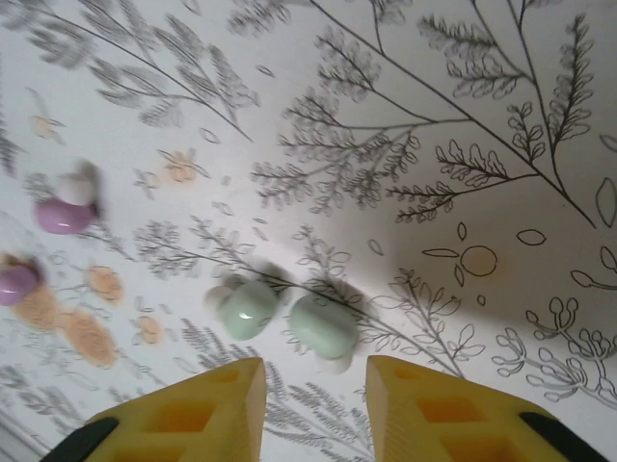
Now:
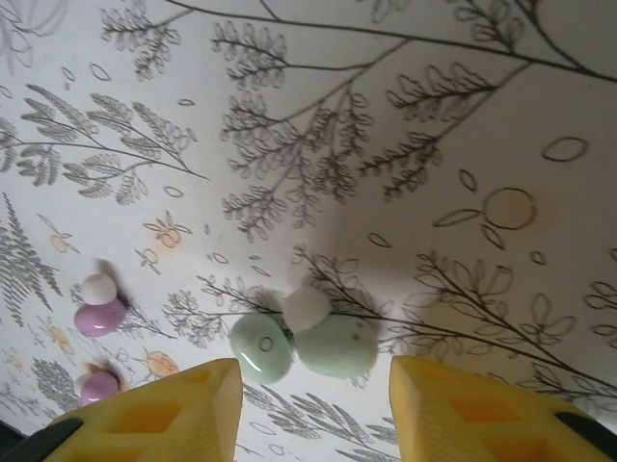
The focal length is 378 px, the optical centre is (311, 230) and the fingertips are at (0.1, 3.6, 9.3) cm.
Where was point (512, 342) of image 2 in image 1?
[435, 352]
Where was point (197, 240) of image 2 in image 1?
[210, 185]
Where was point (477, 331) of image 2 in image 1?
[415, 337]
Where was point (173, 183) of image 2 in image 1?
[213, 129]
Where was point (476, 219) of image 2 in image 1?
[454, 259]
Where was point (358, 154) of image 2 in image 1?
[392, 179]
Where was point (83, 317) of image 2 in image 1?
[49, 210]
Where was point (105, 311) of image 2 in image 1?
[76, 213]
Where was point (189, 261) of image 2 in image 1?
[191, 200]
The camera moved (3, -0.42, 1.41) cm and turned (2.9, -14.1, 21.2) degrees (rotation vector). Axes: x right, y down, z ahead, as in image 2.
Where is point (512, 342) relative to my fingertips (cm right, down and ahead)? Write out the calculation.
In image 1: (435, 352)
Lens distortion: small
Corrected for the turn = (435, 352) rotated by (-2.9, 14.1, -21.2) degrees = (598, 311)
Disparity in x = 598 - 512 = 86 px
Pixels from centre = 598 - 311 = 287 px
Depth = (focal length * move right - pixels from centre * move ahead) / disparity = (378 * 3 - 287 * 1.41) / 86 = (1134 - 404.67) / 86 = 729.33 / 86 = 8.5 cm
Right of the camera = (x - centre x) * depth / focal length = (512 - 311) * 8.5 / 378 = 4.5 cm
Down from the camera = (y - centre y) * depth / focal length = (342 - 230) * 8.5 / 378 = 2.5 cm
Offset = (right, down, depth) - fingertips = (4.5, 2.5, 8.5) - (0.1, 3.6, 9.3) = (4.4, -1.1, -0.8) cm
Between the fingers? maybe
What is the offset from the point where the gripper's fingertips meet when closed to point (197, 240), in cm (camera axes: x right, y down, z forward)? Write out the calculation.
In image 1: (210, 185)
Lens distortion: small
Corrected for the turn = (210, 185) rotated by (-2.9, 14.1, -21.2) degrees = (298, 227)
Disparity in x = 298 - 197 = 101 px
Pixels from centre = 298 - 311 = -13 px
Depth = (focal length * move right - pixels from centre * move ahead) / disparity = (378 * 3 - (-13) * 1.41) / 101 = (1134 - (-18.33)) / 101 = 1152.33 / 101 = 11.4 cm
Right of the camera = (x - centre x) * depth / focal length = (197 - 311) * 11.4 / 378 = -3.4 cm
Down from the camera = (y - centre y) * depth / focal length = (240 - 230) * 11.4 / 378 = 0.3 cm
Offset = (right, down, depth) - fingertips = (-3.4, 0.3, 11.4) - (0.1, 3.6, 9.3) = (-3.5, -3.3, 2.1) cm
Between the fingers? no
